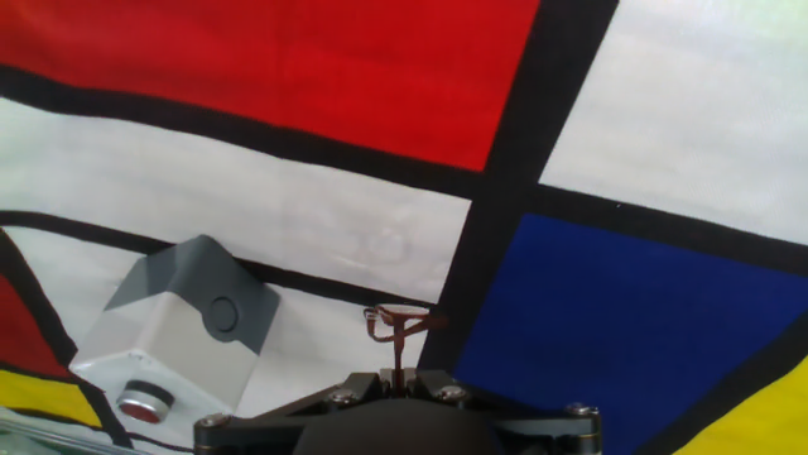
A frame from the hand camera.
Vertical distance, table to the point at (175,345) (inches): 2.7
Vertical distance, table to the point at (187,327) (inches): 2.2
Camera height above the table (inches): 8.1
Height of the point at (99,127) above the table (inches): 0.0
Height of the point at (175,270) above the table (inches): 1.1
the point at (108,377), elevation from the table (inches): 3.3
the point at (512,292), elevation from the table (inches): 0.0
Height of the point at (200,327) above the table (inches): 2.0
